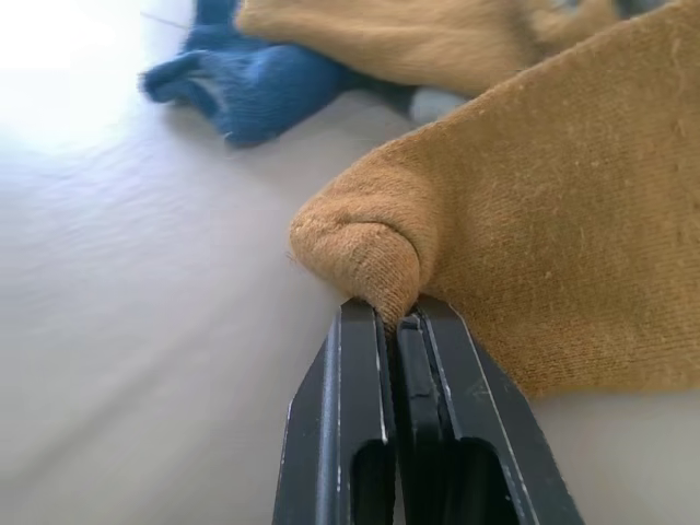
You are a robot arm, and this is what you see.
point [504, 140] ↔ point [627, 403] distance (centimetres) = 6.3
point [178, 241] distance to camera (centimetres) = 12.6
point [673, 130] depth (from camera) (centimetres) = 9.2
Distance (point [178, 241], point [673, 130]) (centimetres) = 12.6
distance from point [587, 49] to point [608, 289] (centimetres) = 5.4
lens-to-point [504, 140] distance (centimetres) = 10.0
point [587, 49] camera depth (centimetres) = 9.6
